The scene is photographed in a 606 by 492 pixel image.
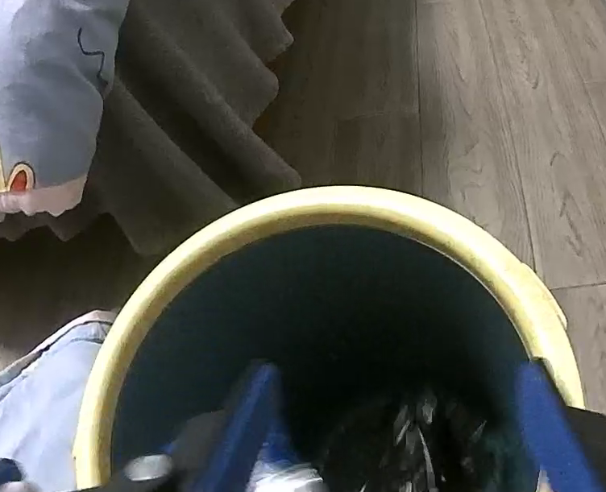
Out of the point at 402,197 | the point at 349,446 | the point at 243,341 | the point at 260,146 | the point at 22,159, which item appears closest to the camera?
the point at 402,197

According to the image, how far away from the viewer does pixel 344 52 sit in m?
0.812

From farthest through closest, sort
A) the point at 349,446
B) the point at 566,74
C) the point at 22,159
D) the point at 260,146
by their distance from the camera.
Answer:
the point at 566,74 > the point at 260,146 > the point at 349,446 > the point at 22,159

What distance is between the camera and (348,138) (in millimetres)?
686

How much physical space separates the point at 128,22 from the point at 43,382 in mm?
279

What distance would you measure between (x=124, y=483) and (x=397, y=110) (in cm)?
67.2

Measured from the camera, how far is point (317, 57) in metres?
0.833

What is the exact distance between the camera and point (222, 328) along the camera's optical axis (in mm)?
319

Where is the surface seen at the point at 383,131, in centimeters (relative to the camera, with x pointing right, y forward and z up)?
(10.9, 66.8, 15.9)

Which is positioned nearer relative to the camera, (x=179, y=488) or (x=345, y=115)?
(x=179, y=488)

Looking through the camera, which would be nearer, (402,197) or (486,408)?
(402,197)

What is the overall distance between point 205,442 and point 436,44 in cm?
78.0

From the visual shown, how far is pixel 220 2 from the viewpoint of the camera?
500mm

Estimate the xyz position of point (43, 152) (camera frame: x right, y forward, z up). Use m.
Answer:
(-0.165, 0.276, 0.057)

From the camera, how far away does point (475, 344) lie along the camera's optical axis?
282mm

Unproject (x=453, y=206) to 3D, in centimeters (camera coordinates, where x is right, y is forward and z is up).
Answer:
(17.4, 55.9, 4.7)

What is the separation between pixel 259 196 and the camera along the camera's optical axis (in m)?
0.505

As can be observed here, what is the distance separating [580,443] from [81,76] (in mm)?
313

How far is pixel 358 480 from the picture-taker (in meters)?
0.370

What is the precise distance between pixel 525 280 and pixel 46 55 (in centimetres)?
29.5

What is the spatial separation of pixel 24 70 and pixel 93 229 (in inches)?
22.36

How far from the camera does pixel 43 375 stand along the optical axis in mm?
321

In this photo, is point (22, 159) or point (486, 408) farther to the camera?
point (486, 408)
